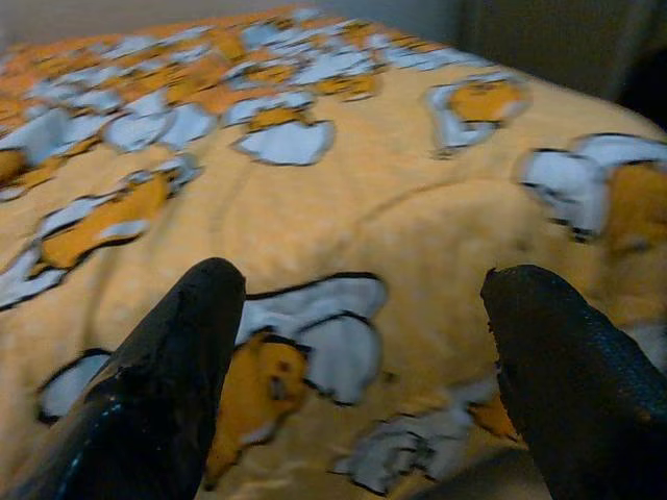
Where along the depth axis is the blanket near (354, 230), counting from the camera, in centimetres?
I'd estimate 40.2 cm.
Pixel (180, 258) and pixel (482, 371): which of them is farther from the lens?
Pixel (482, 371) lies farther out.
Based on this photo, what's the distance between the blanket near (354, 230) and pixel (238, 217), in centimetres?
Close to 11.8 cm.
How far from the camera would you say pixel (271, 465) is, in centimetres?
Around 40.4 cm.
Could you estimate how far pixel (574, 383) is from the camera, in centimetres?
Depth: 6.7 cm.
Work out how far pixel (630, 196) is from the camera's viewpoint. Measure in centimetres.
Estimated at 46.4 cm.
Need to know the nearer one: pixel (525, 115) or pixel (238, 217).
Pixel (238, 217), I think.
